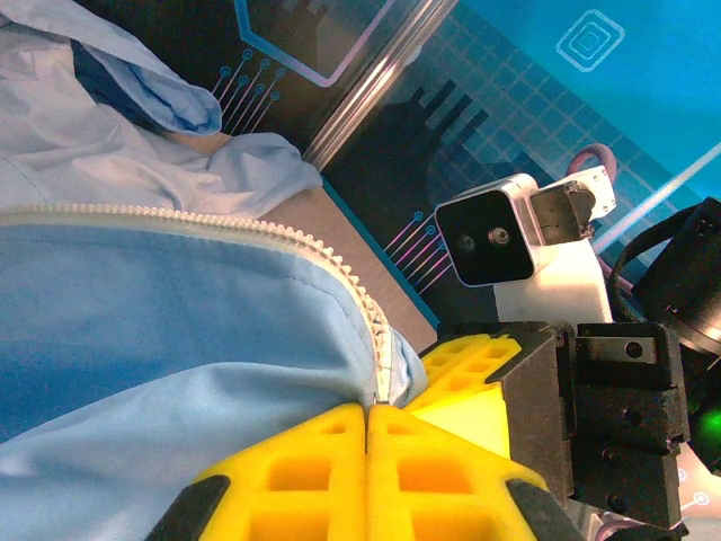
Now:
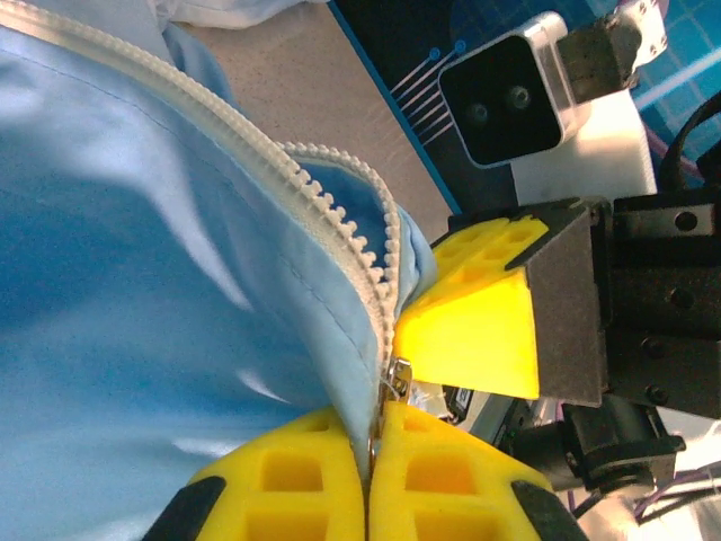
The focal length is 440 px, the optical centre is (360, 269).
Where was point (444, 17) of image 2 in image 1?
[422, 186]
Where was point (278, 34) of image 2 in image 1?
[279, 219]
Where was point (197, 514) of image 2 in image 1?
on the gripper
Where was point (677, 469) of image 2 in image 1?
out of view
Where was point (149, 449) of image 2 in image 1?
out of view
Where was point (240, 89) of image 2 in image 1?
hidden
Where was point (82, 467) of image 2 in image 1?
out of view
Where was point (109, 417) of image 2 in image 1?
out of view
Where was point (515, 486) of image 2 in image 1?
on the gripper
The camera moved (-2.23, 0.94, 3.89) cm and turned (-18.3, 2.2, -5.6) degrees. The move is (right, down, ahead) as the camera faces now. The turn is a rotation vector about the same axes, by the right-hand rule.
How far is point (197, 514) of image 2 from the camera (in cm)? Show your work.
In image 1: it moves with the camera, so can't triangulate
Depth by eye ≈ 5.6 cm
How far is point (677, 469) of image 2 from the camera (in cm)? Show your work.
In image 1: out of view, so can't triangulate
Depth by eye ≈ 34.8 cm
